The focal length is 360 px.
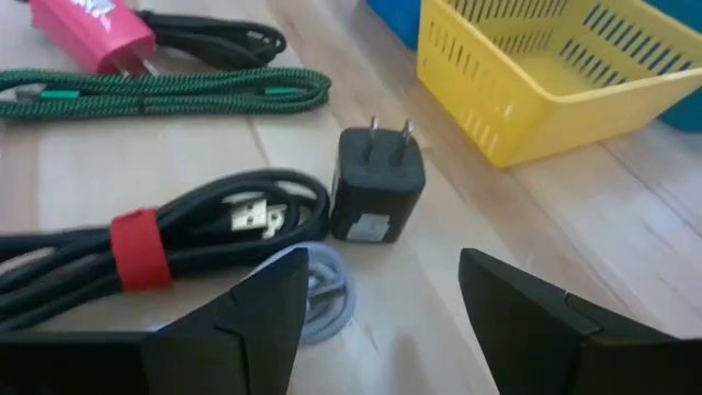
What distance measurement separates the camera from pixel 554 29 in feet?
0.889

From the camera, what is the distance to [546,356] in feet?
0.219

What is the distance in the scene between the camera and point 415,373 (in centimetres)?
13.1

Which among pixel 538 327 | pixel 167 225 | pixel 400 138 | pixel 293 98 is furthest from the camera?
pixel 293 98

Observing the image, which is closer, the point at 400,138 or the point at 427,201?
the point at 400,138

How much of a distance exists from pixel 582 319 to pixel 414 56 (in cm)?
23.9

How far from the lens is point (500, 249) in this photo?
0.171 metres

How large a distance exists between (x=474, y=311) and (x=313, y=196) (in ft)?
0.309

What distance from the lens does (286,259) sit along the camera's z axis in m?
0.095

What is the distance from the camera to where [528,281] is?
0.081m

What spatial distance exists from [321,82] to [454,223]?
0.107 meters

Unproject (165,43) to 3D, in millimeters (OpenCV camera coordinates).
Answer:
(-109, -91, 205)

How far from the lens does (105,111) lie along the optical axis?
6.87 inches

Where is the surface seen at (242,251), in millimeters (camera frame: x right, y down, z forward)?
(-40, 19, 131)

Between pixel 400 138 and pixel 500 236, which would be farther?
pixel 500 236

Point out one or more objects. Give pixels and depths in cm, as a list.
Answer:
- black plug block (375, 185): 13.1 cm
- red strap (138, 247): 11.7 cm

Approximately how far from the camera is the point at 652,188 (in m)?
0.215

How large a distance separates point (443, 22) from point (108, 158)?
0.185 meters
